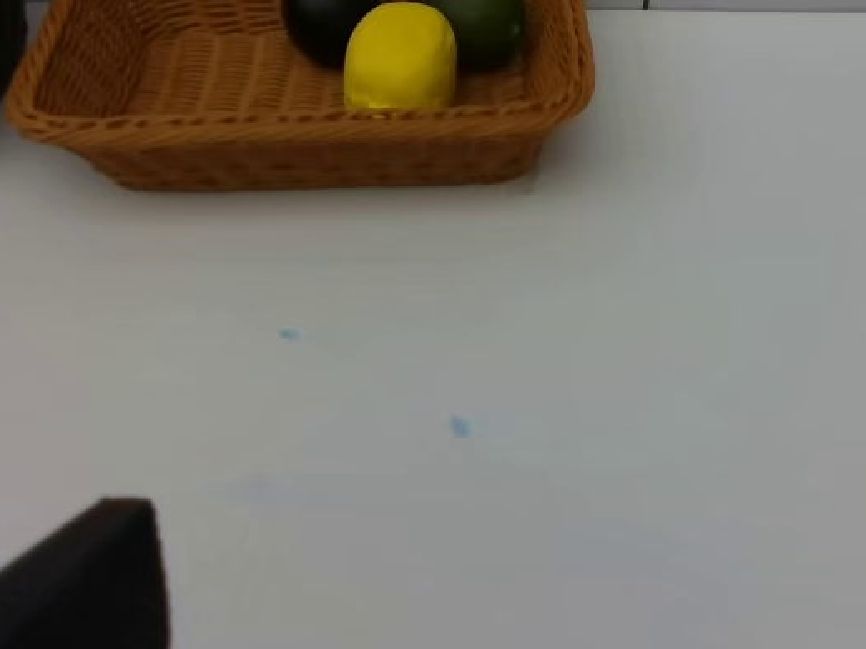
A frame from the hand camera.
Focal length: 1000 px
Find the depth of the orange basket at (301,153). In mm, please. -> 505 millimeters
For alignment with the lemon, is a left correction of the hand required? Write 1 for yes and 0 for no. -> 1
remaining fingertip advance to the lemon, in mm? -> 423 millimeters
